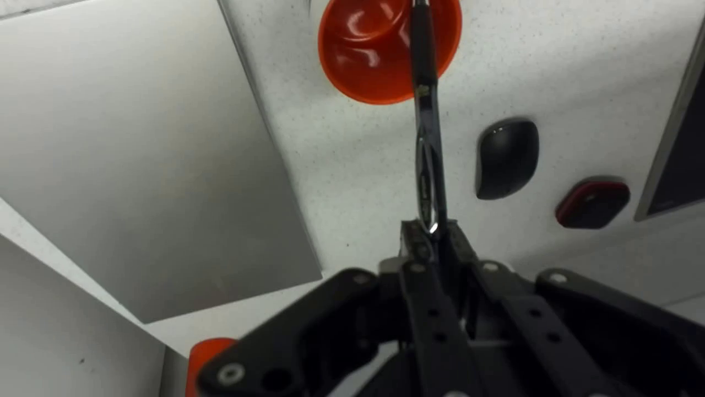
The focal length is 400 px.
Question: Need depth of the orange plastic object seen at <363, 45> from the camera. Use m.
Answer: 0.313 m

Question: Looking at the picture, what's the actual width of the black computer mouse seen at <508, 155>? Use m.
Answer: 0.063 m

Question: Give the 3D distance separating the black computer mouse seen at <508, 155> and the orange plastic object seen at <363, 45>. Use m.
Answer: 0.194 m

